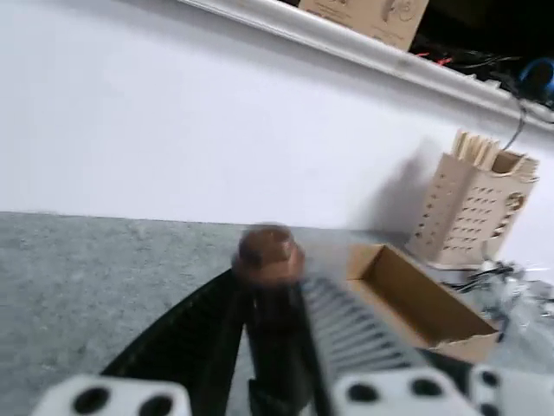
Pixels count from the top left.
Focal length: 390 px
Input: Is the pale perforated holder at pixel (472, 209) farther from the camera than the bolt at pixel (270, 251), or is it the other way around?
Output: The pale perforated holder.
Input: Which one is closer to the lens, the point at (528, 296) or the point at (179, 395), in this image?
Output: The point at (179, 395).
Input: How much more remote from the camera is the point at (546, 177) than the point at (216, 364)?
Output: 62.7 cm.
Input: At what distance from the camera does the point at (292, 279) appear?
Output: 10.4 cm.
